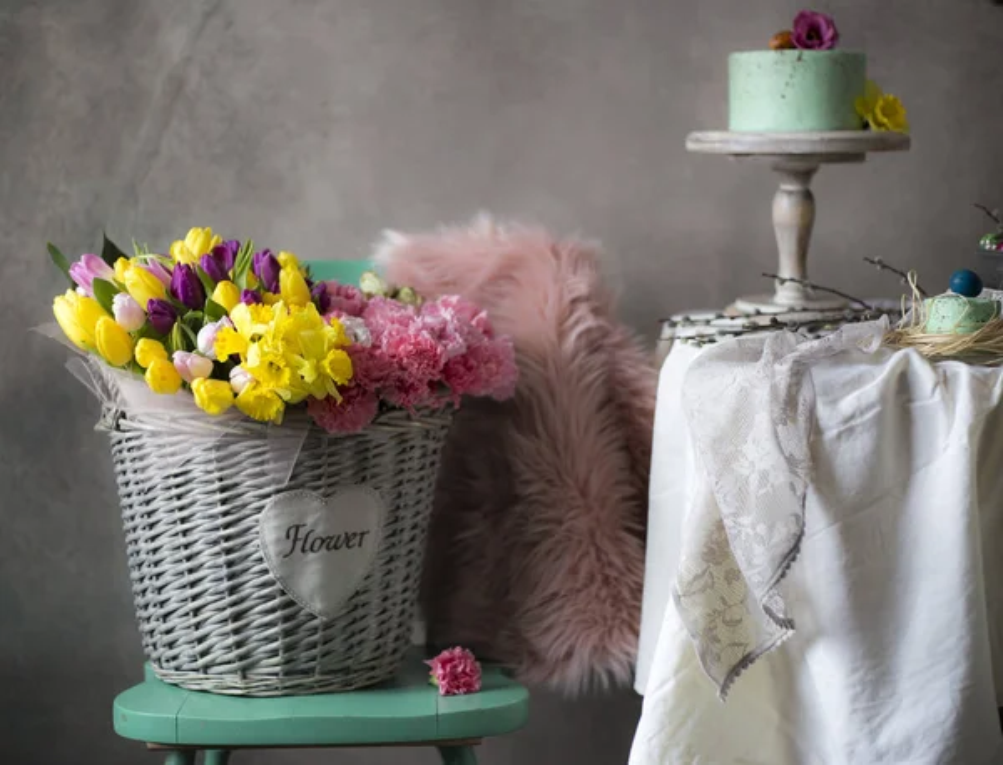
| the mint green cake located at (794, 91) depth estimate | 7.0 feet |
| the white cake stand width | 0.8 feet |
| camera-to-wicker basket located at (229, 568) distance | 6.4 feet |
